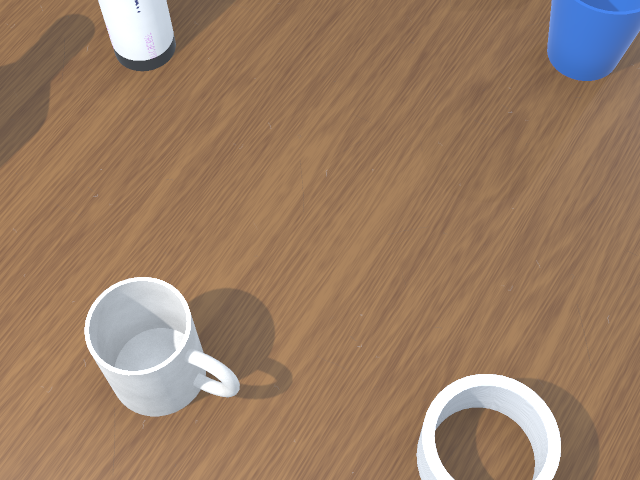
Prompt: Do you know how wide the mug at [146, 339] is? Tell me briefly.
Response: I'd say 0.071 metres.

